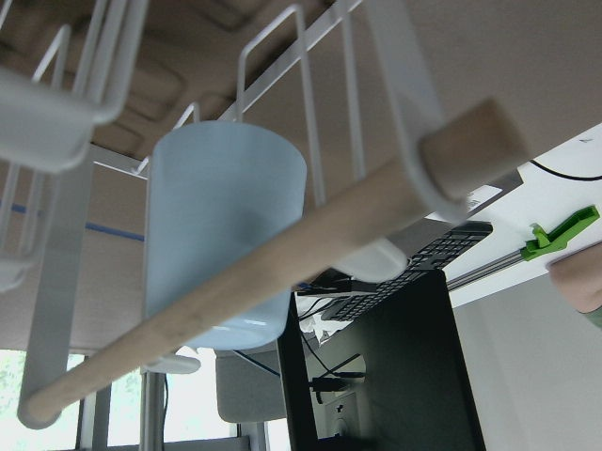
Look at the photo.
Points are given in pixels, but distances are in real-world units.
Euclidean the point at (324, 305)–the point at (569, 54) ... 70.8 cm
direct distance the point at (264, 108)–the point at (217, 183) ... 13.4 cm
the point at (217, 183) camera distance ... 17.1 cm
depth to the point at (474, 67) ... 28.4 cm
